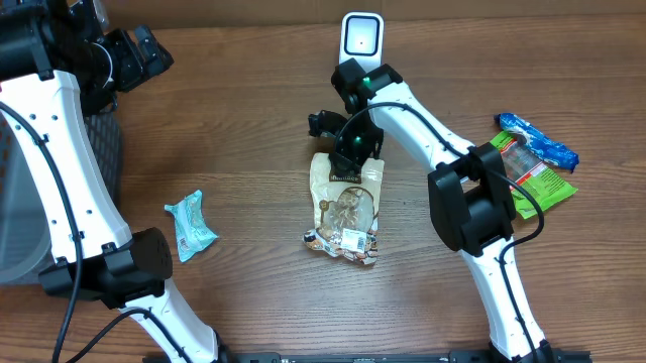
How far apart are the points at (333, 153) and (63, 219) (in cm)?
49.4
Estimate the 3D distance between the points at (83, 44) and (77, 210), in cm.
20.6
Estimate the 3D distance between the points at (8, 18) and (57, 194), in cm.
16.4
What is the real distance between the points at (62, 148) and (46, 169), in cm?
2.4
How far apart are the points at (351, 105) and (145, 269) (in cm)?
39.2
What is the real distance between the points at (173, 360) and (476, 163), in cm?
49.3
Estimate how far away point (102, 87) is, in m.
0.571
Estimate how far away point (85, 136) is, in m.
0.465
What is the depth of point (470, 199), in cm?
60.0
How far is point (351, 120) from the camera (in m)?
0.829
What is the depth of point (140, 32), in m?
0.608
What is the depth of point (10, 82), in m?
0.418
